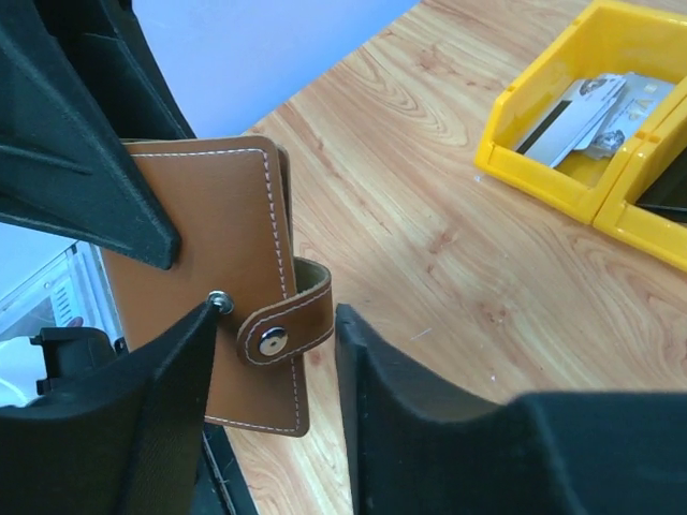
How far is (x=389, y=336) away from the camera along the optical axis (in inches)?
17.40

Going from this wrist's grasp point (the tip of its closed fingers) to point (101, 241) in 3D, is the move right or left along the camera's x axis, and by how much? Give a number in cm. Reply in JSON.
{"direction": "left", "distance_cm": 5.4}

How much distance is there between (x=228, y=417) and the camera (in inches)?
6.42

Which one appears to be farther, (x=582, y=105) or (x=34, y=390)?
(x=582, y=105)

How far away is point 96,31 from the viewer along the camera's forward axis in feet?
0.460

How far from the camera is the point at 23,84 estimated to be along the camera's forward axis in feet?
0.394

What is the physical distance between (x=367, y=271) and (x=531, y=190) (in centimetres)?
16.9

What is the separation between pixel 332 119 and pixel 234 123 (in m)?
0.153

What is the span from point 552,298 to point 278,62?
45.6cm

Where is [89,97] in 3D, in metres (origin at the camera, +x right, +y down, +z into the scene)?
(-0.072, -0.046, 0.124)

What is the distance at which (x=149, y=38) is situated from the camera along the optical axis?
515mm

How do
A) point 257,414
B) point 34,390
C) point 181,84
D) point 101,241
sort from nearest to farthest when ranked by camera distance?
1. point 101,241
2. point 257,414
3. point 34,390
4. point 181,84

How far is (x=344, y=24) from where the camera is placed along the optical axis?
640mm

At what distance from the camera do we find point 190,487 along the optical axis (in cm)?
11.1

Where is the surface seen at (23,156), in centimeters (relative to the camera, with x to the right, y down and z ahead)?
(-9.4, -3.0, 12.6)

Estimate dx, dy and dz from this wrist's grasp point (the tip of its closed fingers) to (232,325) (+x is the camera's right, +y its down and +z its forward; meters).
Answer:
(-0.014, 0.003, -0.001)

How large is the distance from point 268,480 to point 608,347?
1.001 feet

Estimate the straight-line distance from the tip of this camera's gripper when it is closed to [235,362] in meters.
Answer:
0.022

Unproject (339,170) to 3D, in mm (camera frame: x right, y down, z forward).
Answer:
(-6, -104, 554)

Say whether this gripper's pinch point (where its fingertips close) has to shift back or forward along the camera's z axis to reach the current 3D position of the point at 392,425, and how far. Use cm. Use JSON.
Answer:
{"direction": "back", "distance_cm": 7.7}

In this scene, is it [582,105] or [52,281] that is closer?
[582,105]

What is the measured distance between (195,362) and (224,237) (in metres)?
0.038

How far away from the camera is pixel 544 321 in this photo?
407 millimetres

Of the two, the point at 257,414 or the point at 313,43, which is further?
the point at 313,43

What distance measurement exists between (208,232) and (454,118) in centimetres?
45.7

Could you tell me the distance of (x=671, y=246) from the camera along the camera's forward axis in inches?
14.54

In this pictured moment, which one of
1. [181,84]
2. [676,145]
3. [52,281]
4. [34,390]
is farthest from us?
[52,281]
